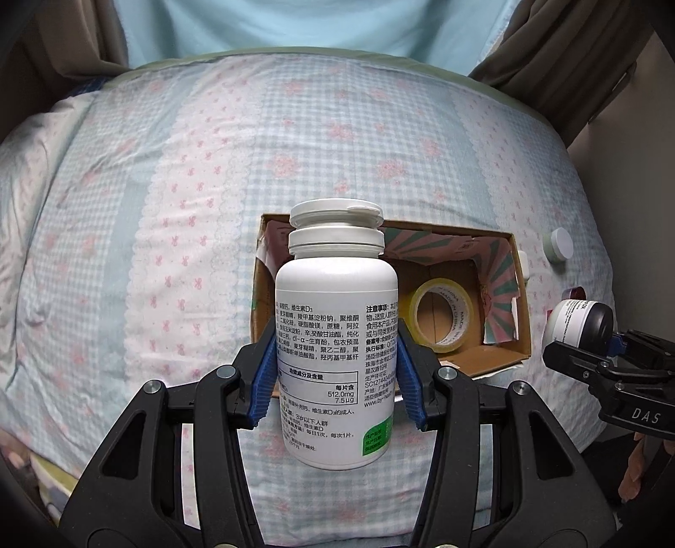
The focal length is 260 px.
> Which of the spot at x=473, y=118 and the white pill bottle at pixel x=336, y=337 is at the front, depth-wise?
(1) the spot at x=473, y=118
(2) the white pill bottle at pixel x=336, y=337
(2) the white pill bottle at pixel x=336, y=337
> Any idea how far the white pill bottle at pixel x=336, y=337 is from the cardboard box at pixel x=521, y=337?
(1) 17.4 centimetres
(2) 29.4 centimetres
(2) 29.4 centimetres
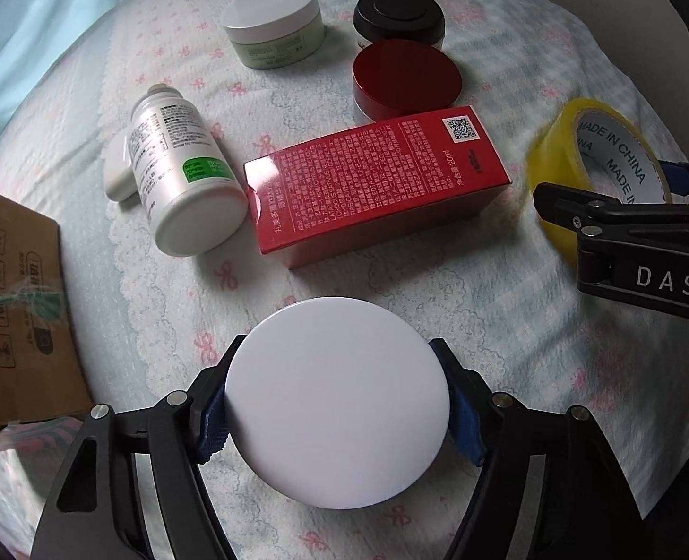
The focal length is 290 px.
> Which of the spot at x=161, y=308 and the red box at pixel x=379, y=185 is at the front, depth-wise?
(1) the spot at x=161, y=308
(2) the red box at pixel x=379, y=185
(2) the red box at pixel x=379, y=185
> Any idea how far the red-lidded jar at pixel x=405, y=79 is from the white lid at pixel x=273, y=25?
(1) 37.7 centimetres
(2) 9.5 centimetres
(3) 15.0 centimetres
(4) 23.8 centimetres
(2) 9.5 centimetres
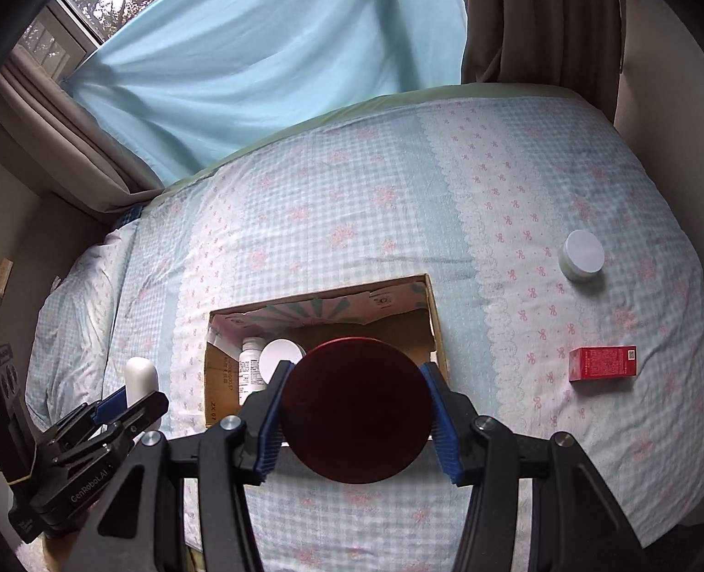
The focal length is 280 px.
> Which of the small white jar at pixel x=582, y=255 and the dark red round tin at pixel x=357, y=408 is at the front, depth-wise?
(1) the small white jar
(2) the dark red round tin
(2) the dark red round tin
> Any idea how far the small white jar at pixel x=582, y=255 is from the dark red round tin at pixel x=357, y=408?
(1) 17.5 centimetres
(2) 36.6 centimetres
(2) 36.6 centimetres
